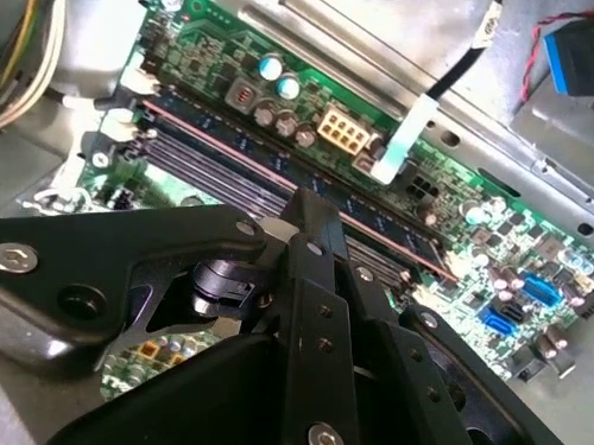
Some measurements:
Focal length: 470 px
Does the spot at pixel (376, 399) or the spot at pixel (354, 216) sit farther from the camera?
The spot at pixel (354, 216).
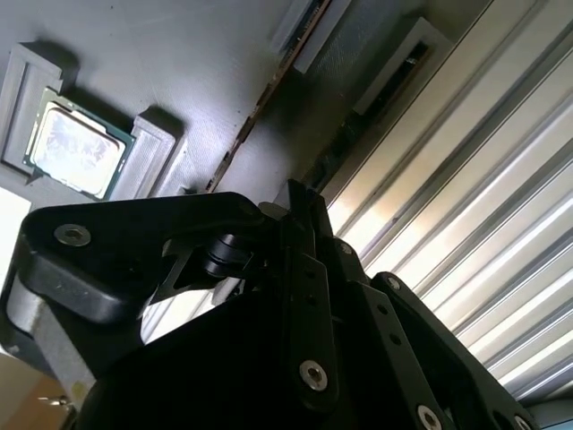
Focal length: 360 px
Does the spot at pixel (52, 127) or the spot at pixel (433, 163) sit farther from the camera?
The spot at pixel (433, 163).
